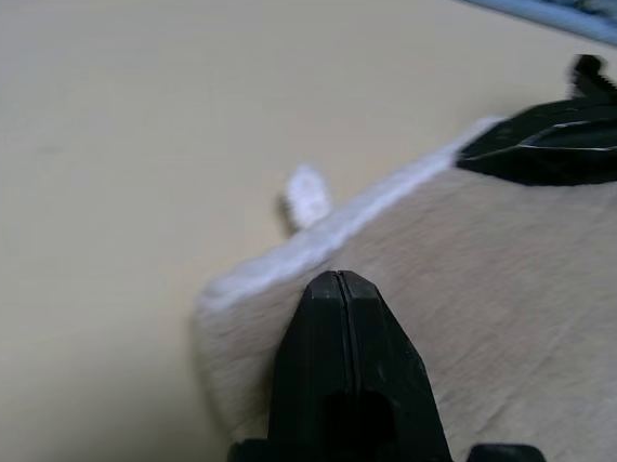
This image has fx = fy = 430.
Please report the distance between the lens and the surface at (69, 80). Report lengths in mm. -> Around 224mm.
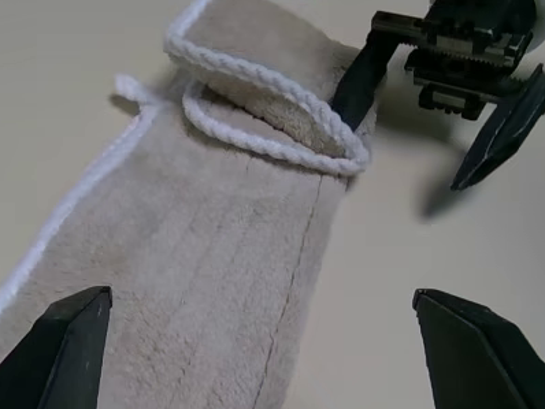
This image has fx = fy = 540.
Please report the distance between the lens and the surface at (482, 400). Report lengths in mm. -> Around 93mm.
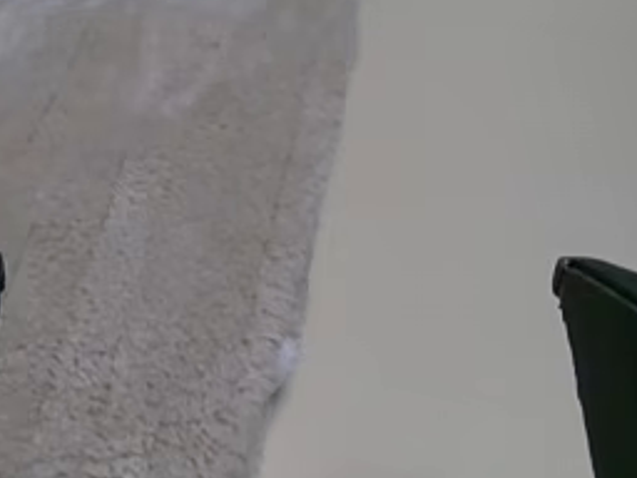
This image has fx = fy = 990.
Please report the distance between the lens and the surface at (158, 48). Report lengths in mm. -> Around 306mm.
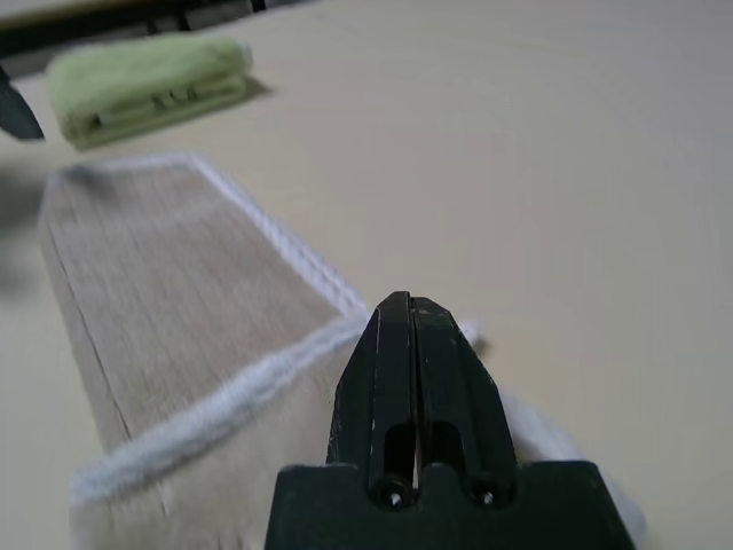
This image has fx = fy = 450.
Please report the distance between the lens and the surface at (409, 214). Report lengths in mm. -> Around 283mm.
